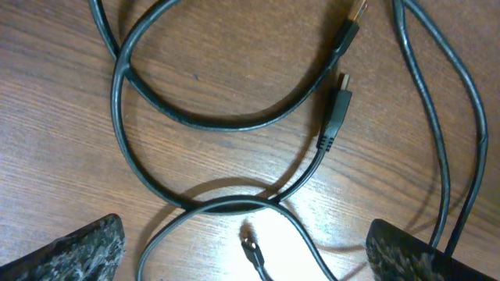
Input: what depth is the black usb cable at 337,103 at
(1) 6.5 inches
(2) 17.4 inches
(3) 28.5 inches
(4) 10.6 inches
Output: 1
